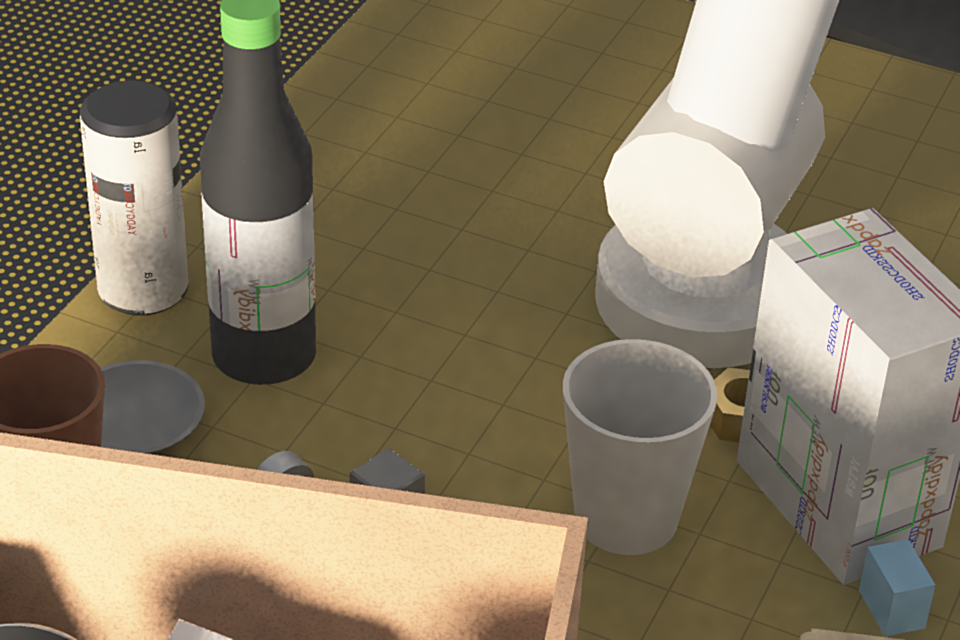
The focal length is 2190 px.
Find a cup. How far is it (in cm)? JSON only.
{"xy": [631, 470], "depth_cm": 109.3}
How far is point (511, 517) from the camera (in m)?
0.923
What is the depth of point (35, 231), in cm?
244.3
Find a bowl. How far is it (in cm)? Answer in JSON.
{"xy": [148, 406], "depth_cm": 121.4}
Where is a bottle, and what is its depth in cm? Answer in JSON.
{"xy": [258, 209], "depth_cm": 115.8}
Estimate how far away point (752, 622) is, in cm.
111.1
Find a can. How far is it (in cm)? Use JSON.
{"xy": [135, 196], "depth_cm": 122.0}
